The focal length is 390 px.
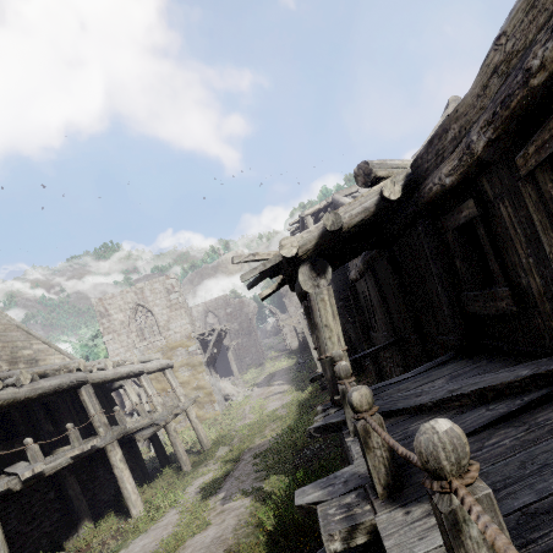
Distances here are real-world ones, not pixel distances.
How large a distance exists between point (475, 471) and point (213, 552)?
7744mm

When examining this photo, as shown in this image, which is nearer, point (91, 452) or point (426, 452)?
point (426, 452)

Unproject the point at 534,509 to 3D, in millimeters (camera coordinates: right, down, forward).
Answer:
(1320, 1193, 1814)

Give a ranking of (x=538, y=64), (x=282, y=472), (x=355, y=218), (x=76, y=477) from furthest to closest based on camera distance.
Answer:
(x=76, y=477) → (x=282, y=472) → (x=355, y=218) → (x=538, y=64)

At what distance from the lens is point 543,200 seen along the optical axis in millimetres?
3284

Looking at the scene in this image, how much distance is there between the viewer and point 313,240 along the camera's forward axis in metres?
6.20

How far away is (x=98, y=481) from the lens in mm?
15503

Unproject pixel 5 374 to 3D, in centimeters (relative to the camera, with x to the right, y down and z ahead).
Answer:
(-749, 280, 1190)

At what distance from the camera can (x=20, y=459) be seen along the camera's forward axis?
13.0 meters

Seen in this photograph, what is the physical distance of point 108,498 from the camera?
50.8 ft

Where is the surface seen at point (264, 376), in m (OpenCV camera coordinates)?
(-0.95, 10.35, 40.45)

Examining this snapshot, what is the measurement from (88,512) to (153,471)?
7.41 m

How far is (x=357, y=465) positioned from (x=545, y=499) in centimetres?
172

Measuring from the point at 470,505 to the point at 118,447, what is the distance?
14536mm

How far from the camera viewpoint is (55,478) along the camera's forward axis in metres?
13.7

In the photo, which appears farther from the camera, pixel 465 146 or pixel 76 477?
pixel 76 477

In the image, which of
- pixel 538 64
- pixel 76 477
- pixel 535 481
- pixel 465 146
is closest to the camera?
pixel 535 481

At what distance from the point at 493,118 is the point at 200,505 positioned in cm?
1141

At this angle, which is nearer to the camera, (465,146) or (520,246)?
(520,246)

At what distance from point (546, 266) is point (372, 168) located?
3.43 m

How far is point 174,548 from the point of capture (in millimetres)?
8092

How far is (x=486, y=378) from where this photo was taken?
3672 mm

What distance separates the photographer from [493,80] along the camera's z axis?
11.5 feet
